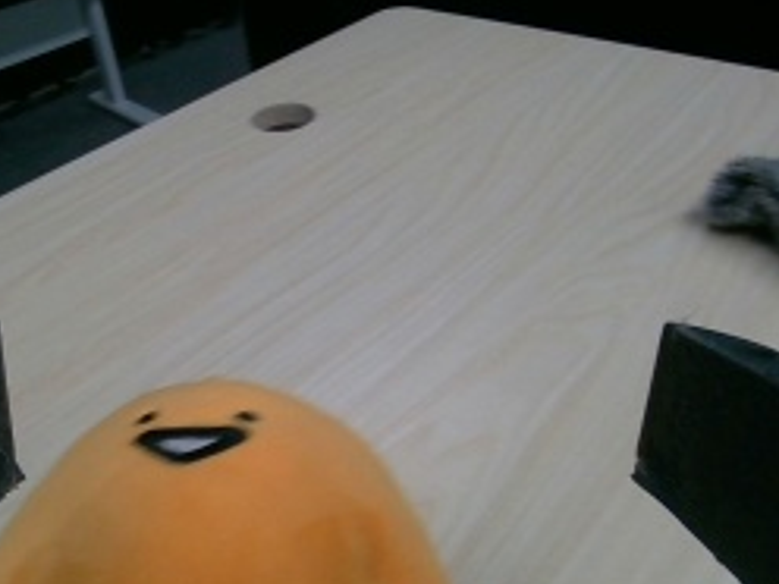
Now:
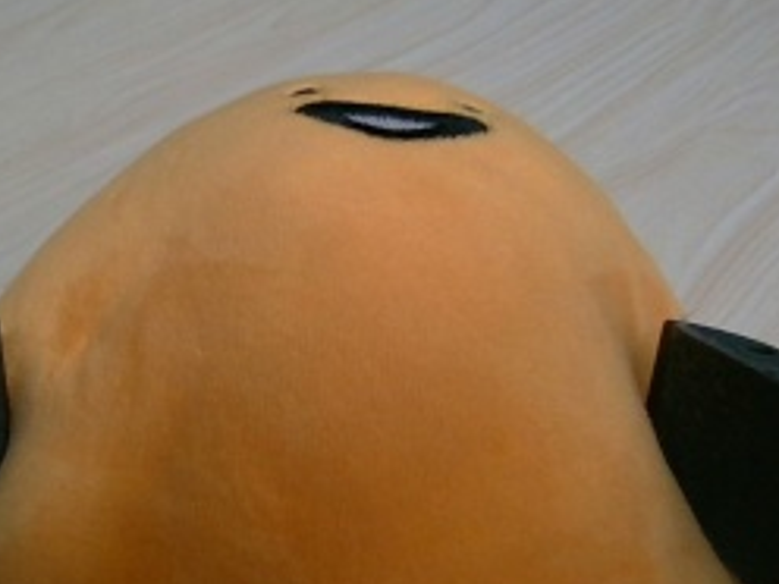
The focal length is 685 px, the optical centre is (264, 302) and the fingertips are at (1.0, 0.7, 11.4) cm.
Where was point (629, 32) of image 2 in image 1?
[483, 238]
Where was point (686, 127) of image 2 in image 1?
[523, 318]
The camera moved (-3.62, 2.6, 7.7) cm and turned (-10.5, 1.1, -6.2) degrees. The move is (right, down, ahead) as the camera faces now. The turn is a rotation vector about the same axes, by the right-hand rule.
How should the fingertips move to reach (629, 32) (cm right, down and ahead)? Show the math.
In image 1: (483, 238)
Lens distortion: small
Corrected for the turn = (483, 238) rotated by (10.5, -1.1, 6.2) degrees = (488, 133)
Parallax in x = 488 - 629 = -141 px
Pixels from centre = 488 - 264 = 224 px
Depth = (focal length * move right - pixels from centre * move ahead) / parallax = (685 * (-3.62) - 224 * 7.7) / (-141) = (-2479.7 - 1724.8) / (-141) = -4204.5 / (-141) = 29.8 cm
Right of the camera: about 16.1 cm
Down from the camera: about -11.9 cm
Offset = (right, down, depth) - fingertips = (16.1, -11.9, 29.8) - (1.0, 0.7, 11.4) = (15.1, -12.6, 18.4) cm
Would the fingertips close on that exact spot? no
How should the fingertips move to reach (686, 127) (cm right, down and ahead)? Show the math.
In image 1: (523, 318)
Lens distortion: small
Corrected for the turn = (523, 318) rotated by (10.5, -1.1, 6.2) degrees = (514, 220)
Parallax in x = 514 - 686 = -172 px
Pixels from centre = 514 - 264 = 250 px
Depth = (focal length * move right - pixels from centre * move ahead) / parallax = (685 * (-3.62) - 250 * 7.7) / (-172) = (-2479.7 - 1925) / (-172) = -4404.7 / (-172) = 25.6 cm
Right of the camera: about 16.0 cm
Down from the camera: about -6.6 cm
Offset = (right, down, depth) - fingertips = (16.0, -6.6, 25.6) - (1.0, 0.7, 11.4) = (15.0, -7.3, 14.2) cm
Would the fingertips close on that exact spot? no
